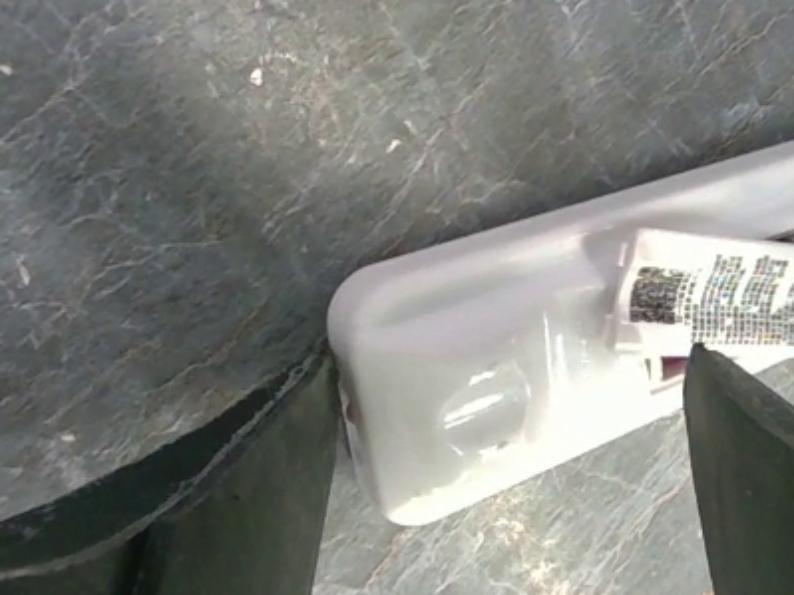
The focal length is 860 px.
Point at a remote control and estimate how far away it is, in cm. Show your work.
Location: (603, 323)
Opposite edges: (580, 204), (653, 421)
Size in pixels = sqrt((653 - 580)^2 + (421 - 204)^2) = 229 px
Real size: about 4.6 cm
Depth = focal length * real size / size in pixels = 860 * 4.6 / 229 = 17.3 cm
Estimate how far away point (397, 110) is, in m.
0.147
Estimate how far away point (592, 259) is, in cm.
15.6
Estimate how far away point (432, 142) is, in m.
0.153
